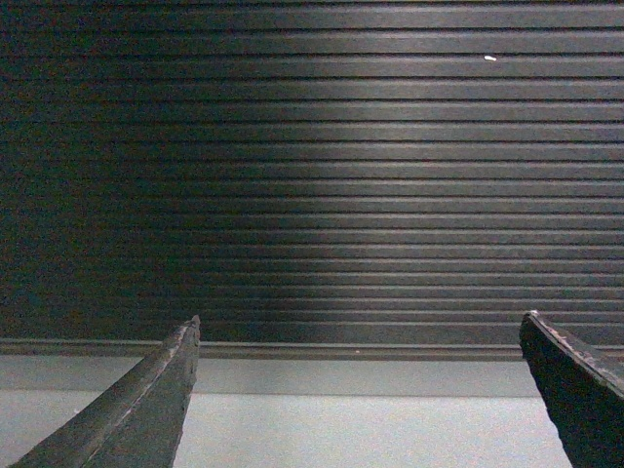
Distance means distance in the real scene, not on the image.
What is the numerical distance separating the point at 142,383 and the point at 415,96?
0.419 metres

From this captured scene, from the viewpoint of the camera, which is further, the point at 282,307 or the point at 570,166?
the point at 282,307

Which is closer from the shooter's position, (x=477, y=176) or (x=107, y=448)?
(x=107, y=448)

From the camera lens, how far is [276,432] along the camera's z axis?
2.171ft

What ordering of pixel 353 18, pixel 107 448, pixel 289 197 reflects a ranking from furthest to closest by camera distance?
pixel 289 197 > pixel 353 18 > pixel 107 448

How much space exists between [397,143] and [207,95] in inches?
8.70

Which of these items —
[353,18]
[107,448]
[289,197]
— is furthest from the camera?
[289,197]

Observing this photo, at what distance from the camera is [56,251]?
538 millimetres

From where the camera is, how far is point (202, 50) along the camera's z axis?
0.411 metres

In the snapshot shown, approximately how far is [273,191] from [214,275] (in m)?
0.160

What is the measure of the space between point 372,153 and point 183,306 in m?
0.358

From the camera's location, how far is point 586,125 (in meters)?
0.440

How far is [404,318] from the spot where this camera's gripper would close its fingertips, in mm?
510

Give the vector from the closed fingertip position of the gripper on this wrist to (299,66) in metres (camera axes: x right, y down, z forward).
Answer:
(-0.030, -0.209, 0.315)

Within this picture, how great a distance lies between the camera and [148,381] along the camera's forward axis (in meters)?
0.077

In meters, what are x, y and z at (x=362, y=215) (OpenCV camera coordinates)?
(0.055, -0.033, 0.506)

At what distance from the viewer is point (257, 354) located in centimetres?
61.6

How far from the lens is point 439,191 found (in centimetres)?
48.5

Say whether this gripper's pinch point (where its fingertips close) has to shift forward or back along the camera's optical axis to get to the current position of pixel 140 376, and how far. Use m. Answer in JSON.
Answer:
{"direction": "back", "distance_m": 0.023}

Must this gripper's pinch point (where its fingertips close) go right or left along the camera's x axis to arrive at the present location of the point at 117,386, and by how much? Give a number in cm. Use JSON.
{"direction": "left", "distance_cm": 4.8}

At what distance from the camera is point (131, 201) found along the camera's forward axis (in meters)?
0.498

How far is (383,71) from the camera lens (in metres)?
0.415

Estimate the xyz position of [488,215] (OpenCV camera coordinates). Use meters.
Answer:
(0.217, -0.033, 0.501)

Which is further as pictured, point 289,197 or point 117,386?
point 289,197

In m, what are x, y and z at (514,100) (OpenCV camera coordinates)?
(0.213, -0.155, 0.427)

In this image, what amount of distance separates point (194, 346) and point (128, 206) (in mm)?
465

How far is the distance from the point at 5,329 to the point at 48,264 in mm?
168
